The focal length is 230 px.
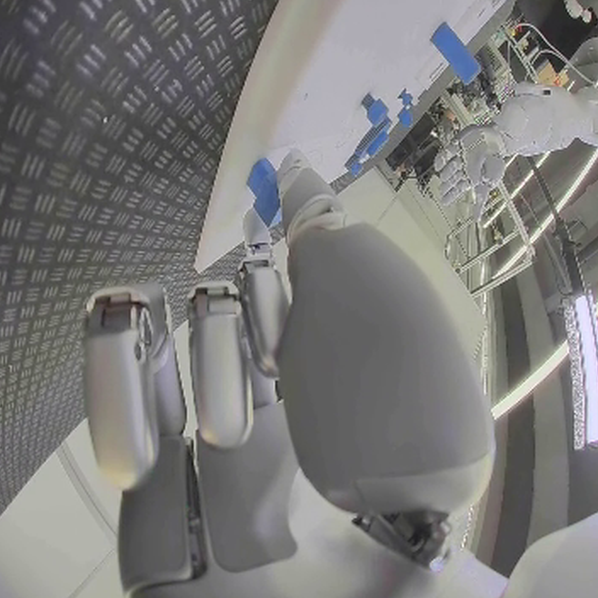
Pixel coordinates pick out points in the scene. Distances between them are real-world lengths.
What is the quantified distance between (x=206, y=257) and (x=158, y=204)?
0.250 feet

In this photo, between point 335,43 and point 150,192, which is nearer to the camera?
point 335,43

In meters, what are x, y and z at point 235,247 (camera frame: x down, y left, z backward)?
(-0.038, 0.061, -0.213)

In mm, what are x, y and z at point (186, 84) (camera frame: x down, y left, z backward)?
(-54, 38, -57)

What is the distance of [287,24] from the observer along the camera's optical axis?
2.13 inches

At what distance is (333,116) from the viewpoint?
111 mm

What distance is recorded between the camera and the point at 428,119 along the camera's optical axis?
1.44m

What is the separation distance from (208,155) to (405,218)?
1.42 meters

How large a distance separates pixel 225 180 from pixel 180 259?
6.6 centimetres

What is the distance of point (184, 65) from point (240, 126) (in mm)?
36

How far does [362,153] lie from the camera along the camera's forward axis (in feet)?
0.85

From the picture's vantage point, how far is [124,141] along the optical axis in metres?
0.06

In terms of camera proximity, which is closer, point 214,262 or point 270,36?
point 270,36

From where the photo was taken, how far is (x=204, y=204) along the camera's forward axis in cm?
12.3

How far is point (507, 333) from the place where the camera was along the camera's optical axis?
2.17 m

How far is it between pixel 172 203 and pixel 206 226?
0.118 ft

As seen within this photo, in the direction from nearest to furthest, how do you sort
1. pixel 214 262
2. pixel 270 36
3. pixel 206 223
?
pixel 270 36, pixel 206 223, pixel 214 262

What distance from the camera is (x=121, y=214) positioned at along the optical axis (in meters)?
0.08

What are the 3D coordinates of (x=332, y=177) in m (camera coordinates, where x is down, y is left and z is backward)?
(-0.133, -0.045, -0.295)

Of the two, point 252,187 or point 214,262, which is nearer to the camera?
point 252,187

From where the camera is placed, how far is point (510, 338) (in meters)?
2.09

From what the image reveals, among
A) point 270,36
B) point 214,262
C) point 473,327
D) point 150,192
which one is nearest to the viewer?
point 270,36

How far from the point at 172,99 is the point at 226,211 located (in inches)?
3.10
